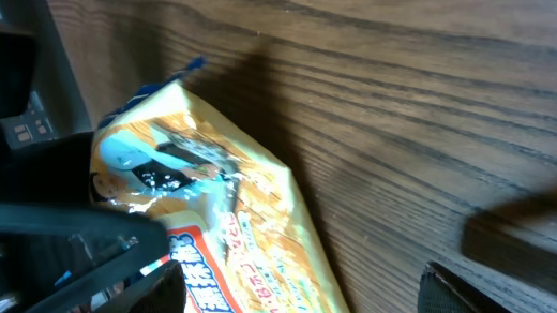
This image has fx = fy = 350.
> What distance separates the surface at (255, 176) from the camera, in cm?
Around 13.5 centimetres
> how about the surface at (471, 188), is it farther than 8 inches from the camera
No
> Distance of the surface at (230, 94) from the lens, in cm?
Around 16.5 centimetres
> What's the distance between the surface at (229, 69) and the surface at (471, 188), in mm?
Around 111 millimetres
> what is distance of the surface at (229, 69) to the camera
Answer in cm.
Around 15.7 centimetres
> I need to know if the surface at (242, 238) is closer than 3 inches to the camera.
No
